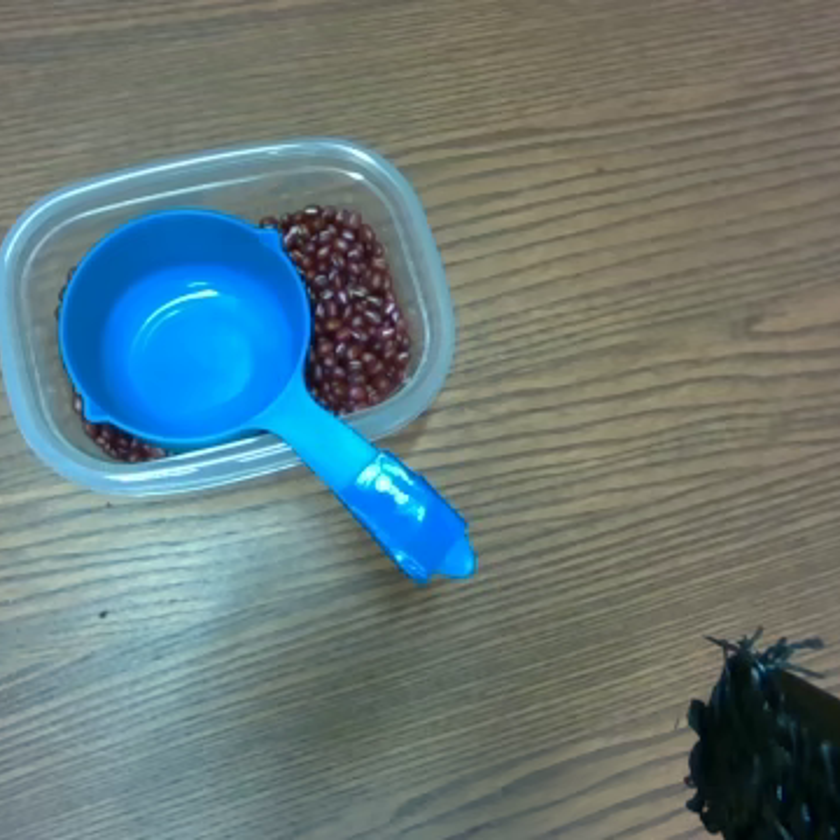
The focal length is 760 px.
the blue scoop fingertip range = 236 millimetres
